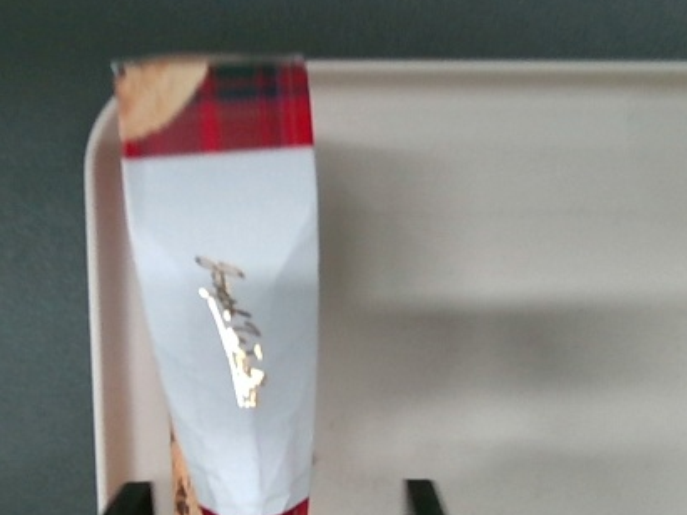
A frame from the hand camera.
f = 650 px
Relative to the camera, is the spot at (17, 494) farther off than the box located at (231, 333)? Yes.
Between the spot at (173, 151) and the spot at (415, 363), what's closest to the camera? The spot at (173, 151).
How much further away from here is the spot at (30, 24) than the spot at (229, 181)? 9.0 cm.
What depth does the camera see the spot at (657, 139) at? 23.5 cm.
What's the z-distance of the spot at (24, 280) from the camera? 20.8 cm.
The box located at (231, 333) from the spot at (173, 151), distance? 3.6 cm.
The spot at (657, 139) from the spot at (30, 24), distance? 21.7 cm.
